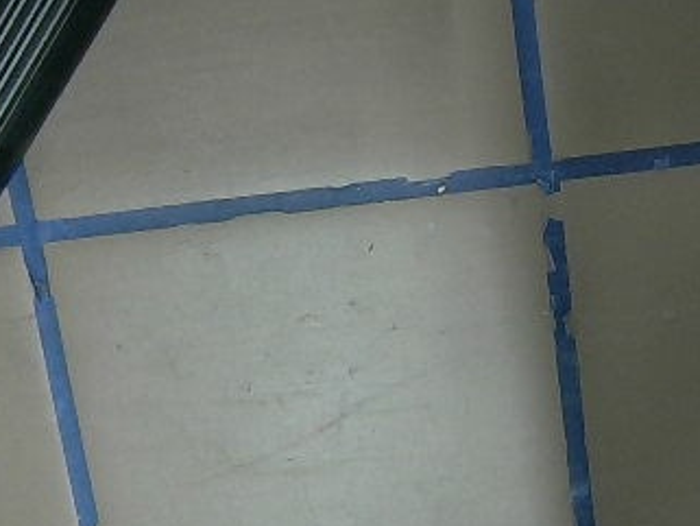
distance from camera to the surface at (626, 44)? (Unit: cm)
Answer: ~43.9cm
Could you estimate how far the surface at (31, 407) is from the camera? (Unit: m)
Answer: ~0.505m
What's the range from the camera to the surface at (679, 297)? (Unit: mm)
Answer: ~458mm
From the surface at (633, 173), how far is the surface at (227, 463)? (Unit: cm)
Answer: ~23.8cm
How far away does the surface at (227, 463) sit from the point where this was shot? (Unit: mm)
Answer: ~500mm
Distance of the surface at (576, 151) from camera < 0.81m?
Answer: Yes
